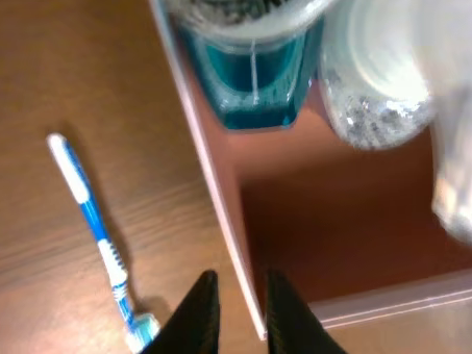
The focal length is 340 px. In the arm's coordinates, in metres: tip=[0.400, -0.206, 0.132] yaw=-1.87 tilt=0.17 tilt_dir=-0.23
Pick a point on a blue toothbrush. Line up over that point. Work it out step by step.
Blue toothbrush: at (144, 326)
Going straight down, the gripper lands at: (247, 159)
Gap right in the picture ≈ -0.079 m
Gap up in the picture ≈ -0.136 m
Picture right, in the arm's axes = (cos(yaw), sin(yaw)) = (cos(-1.87), sin(-1.87)) = (-0.295, -0.956)
Picture up, in the arm's axes = (-sin(yaw), cos(yaw)) = (0.956, -0.295)
Move = gap right × picture right + gap up × picture up = -0.079 × (-0.295, -0.956) + (-0.136) × (0.956, -0.295) = (-0.107, 0.116) m
Target = tip + move = (0.400, -0.206) + (-0.107, 0.116) = (0.293, -0.090) m
Distance to move = √((-0.107)² + 0.116²) = 0.158 m
Already lined up (within 0.02 m)? 0.158 ≥ 0.02, so no
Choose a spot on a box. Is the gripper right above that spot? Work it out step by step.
Box: at (326, 218)
Going straight down, the gripper lands at: (247, 159)
Gap right in the picture ≈ 0.057 m
Gap up in the picture ≈ -0.043 m
Picture right, in the arm's axes = (cos(yaw), sin(yaw)) = (cos(-1.87), sin(-1.87)) = (-0.295, -0.956)
Picture up, in the arm's axes = (-sin(yaw), cos(yaw)) = (0.956, -0.295)
Move = gap right × picture right + gap up × picture up = 0.057 × (-0.295, -0.956) + (-0.043) × (0.956, -0.295) = (-0.058, -0.042) m
Target = tip + move = (0.400, -0.206) + (-0.058, -0.042) = (0.342, -0.248) m
Distance to move = √((-0.058)² + (-0.042)²) = 0.072 m
Lined up (within 0.02 m)? 0.072 ≥ 0.02, so no
